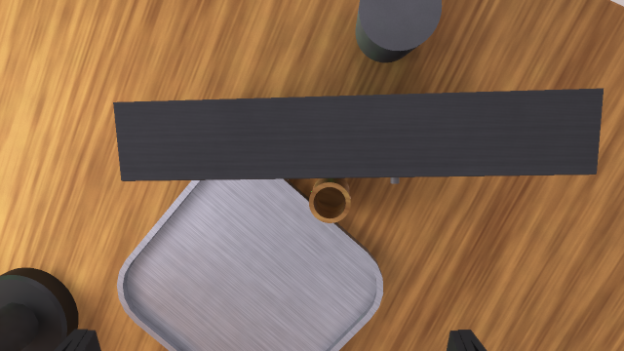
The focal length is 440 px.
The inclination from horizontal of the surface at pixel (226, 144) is 0°.
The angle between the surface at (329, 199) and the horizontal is 0°.
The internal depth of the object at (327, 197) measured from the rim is 3cm.
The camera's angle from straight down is 11°.
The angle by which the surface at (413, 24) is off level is 0°.
